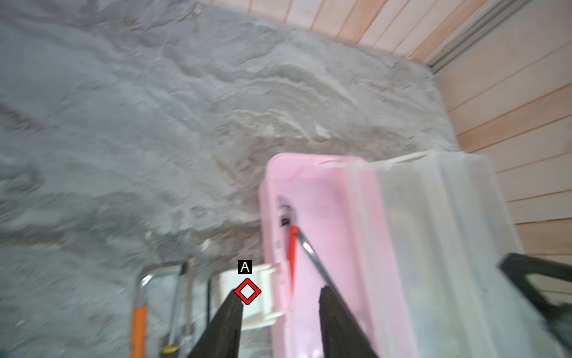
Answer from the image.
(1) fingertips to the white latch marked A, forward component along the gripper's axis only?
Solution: 6.6 cm.
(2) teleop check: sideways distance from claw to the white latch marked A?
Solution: 2.9 cm left.
